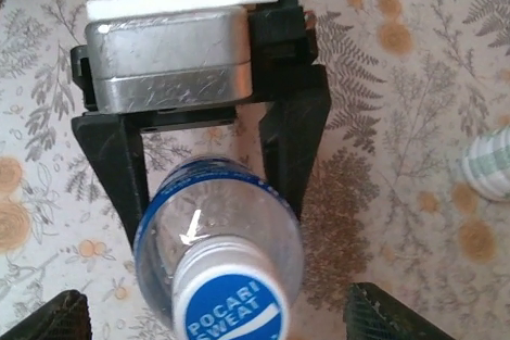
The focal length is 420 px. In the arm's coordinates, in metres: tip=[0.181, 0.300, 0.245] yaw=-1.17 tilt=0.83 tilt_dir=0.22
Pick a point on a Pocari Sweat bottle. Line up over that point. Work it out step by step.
Pocari Sweat bottle: at (219, 257)
Spot straight below the gripper: (212, 307)
Error right in the image ≈ 0.002 m
Error up in the image ≈ 0.012 m
Image right, in the arm's axes = (cos(yaw), sin(yaw)) = (cos(-1.17), sin(-1.17)) = (0.390, -0.921)
Image up, in the arm's axes = (-sin(yaw), cos(yaw)) = (0.921, 0.390)
Move = error right × image right + error up × image up = 0.002 × (0.390, -0.921) + 0.012 × (0.921, 0.390) = (0.012, 0.003) m
New position = tip + move = (0.181, 0.300) + (0.012, 0.003) = (0.193, 0.303) m
Distance to move = √(0.012² + 0.003²) = 0.012 m
Lined up before moving (within 0.02 m)? 0.012 < 0.02, so yes
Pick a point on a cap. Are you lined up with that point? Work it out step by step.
Cap: at (231, 315)
Spot straight below the gripper: (212, 307)
Error right in the image ≈ 0.005 m
Error up in the image ≈ -0.002 m
Image right, in the arm's axes = (cos(yaw), sin(yaw)) = (cos(-1.17), sin(-1.17)) = (0.390, -0.921)
Image up, in the arm's axes = (-sin(yaw), cos(yaw)) = (0.921, 0.390)
Move = error right × image right + error up × image up = 0.005 × (0.390, -0.921) + (-0.002) × (0.921, 0.390) = (0.000, -0.005) m
New position = tip + move = (0.181, 0.300) + (0.000, -0.005) = (0.181, 0.295) m
Distance to move = √(0.000² + (-0.005)²) = 0.005 m
Lined up (within 0.02 m)? 0.005 < 0.02, so yes
